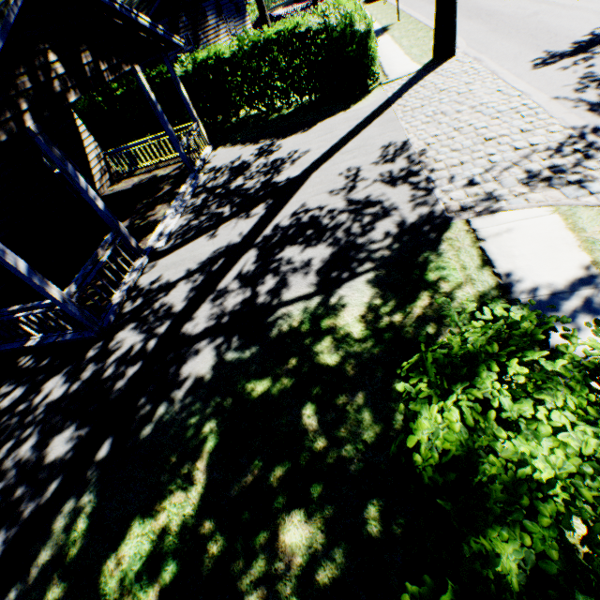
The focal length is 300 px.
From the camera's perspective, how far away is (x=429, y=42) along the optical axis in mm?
14375

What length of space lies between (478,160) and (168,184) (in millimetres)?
10600

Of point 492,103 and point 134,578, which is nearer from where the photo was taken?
point 134,578

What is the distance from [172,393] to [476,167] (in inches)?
313

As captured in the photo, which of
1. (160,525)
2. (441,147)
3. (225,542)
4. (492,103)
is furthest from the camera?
(492,103)

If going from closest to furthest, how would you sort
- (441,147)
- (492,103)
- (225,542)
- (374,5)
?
(225,542), (441,147), (492,103), (374,5)

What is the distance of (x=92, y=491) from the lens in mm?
4418

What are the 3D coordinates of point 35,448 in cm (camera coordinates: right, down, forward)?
(-463, 260, 525)

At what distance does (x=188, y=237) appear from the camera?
342 inches

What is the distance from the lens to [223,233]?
8258 millimetres

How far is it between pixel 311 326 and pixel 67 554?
4553 mm

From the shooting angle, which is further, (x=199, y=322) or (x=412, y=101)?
(x=412, y=101)

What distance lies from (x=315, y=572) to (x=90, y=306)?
7.53 meters

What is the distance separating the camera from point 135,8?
1861 centimetres

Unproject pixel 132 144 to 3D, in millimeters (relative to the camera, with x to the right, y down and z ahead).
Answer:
(-7496, -6950, 13438)

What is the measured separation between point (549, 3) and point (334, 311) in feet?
62.0

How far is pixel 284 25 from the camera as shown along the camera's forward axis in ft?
37.0

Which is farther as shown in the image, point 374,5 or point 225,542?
point 374,5

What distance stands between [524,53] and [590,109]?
17.2ft

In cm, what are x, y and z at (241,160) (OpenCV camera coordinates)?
(-225, -535, 1152)

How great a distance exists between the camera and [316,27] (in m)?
10.8

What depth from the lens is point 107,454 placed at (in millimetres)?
4762

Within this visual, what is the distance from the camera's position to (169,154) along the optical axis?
13.7 m
